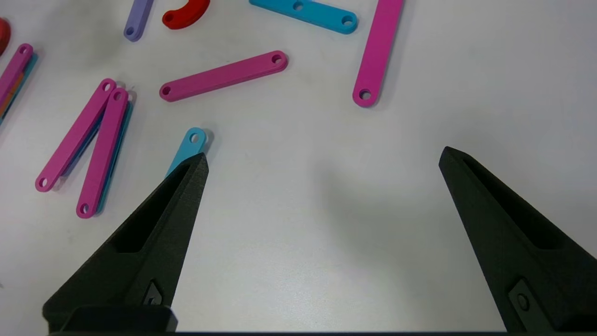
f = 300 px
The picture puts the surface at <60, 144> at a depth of 301 mm.
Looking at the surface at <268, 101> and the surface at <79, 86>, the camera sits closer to the surface at <268, 101>.
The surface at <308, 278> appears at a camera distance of 229 mm.
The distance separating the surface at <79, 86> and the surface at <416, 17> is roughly 351 mm.
